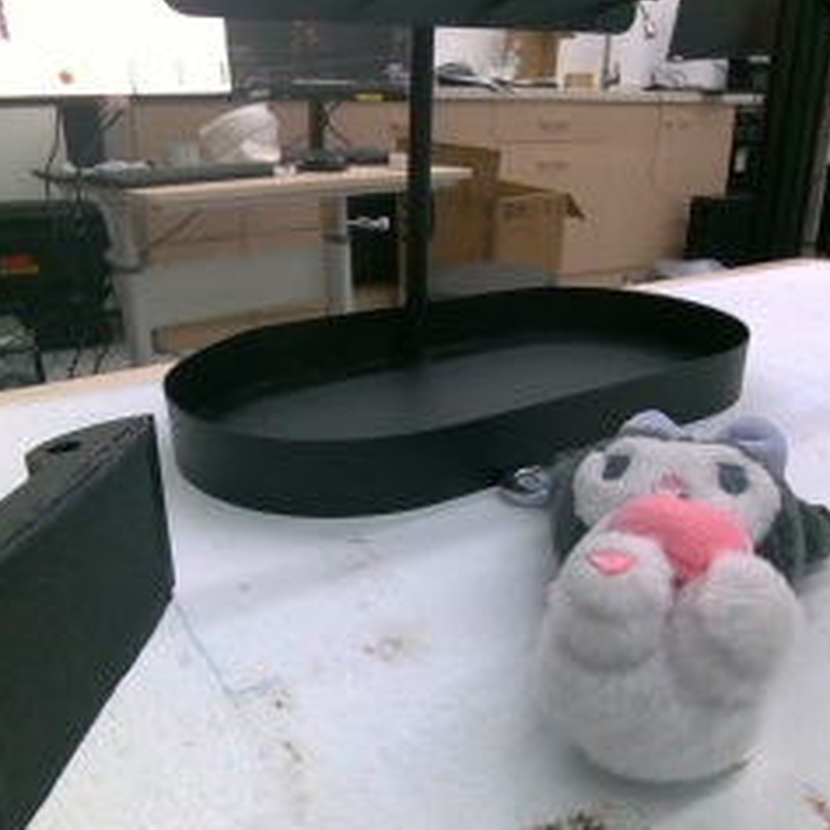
What is the 3D position of the small plush toy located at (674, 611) relative to the camera, given as x, y, z in cm with axes x right, y down, z forward? -> 4.4, 3.9, 14.4
